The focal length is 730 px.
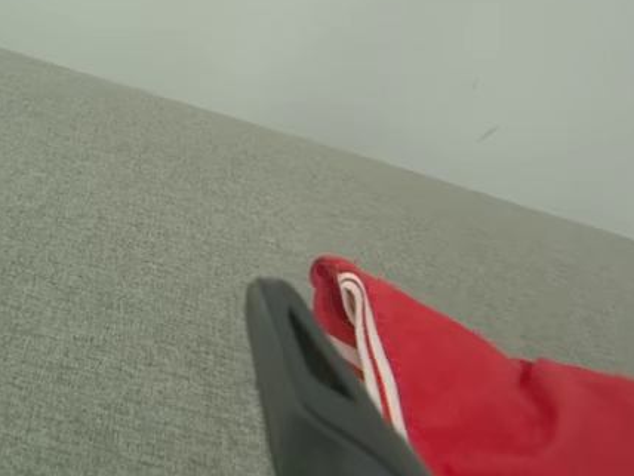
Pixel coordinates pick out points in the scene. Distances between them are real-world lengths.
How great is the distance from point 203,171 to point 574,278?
0.641ft

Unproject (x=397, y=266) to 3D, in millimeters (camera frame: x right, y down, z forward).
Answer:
(32, 12, 338)

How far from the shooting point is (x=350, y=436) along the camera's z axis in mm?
78

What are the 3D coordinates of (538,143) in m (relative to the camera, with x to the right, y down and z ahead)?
(0.178, -0.080, 0.686)

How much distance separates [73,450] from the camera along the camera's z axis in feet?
0.613

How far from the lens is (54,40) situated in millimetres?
562

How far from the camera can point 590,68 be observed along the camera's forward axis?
65.9 centimetres

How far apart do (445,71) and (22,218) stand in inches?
17.87

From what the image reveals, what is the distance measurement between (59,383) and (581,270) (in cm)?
30.9

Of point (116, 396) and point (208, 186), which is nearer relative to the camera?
point (116, 396)

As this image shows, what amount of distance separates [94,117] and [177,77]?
0.254 meters

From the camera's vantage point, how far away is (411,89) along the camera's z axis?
2.106 ft

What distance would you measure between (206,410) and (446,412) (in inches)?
2.84

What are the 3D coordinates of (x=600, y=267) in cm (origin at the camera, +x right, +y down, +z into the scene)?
(14.7, 1.6, 45.1)

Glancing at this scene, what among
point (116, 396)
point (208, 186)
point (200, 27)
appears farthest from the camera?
point (200, 27)

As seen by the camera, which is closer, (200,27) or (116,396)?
(116,396)

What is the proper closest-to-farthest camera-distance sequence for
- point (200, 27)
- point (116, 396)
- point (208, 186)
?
point (116, 396), point (208, 186), point (200, 27)

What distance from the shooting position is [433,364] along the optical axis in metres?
0.251

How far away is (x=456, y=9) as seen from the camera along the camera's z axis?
614 mm

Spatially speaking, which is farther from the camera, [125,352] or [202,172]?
[202,172]

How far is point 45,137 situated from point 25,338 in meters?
0.137

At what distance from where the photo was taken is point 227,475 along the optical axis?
0.204 meters

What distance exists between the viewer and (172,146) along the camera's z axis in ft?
1.183
